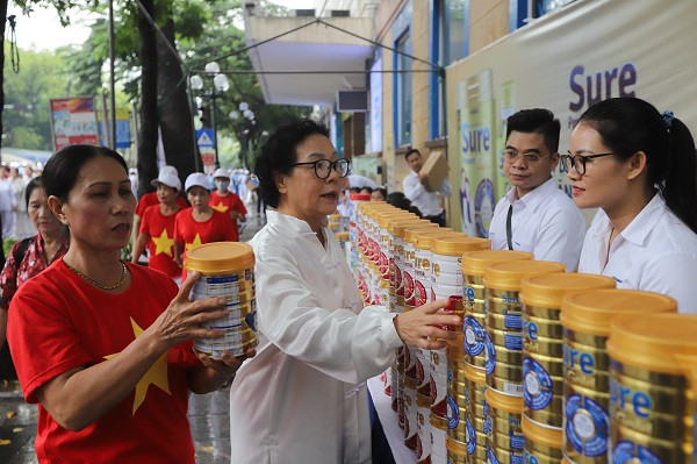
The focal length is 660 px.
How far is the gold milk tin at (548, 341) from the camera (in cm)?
131.9
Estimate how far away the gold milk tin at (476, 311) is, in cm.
169.6
